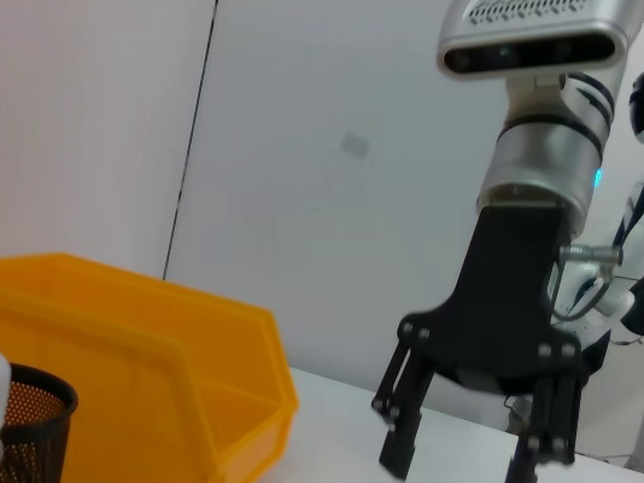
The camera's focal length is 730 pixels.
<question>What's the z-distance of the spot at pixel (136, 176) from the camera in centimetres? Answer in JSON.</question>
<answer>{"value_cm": 78.0}</answer>
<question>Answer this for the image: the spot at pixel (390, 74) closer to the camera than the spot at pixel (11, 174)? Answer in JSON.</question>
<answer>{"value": false}</answer>
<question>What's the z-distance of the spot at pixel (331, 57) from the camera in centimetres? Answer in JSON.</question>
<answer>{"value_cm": 83.6}</answer>
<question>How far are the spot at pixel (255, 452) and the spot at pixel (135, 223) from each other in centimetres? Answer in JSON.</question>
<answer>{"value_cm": 40.9}</answer>
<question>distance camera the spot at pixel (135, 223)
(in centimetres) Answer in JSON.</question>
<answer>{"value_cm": 80.1}</answer>
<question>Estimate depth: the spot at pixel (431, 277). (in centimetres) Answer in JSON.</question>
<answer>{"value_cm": 82.2}</answer>
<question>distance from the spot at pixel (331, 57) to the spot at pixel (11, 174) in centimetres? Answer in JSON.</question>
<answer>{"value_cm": 39.0}</answer>
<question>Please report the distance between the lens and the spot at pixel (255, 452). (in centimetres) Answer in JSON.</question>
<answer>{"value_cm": 45.7}</answer>
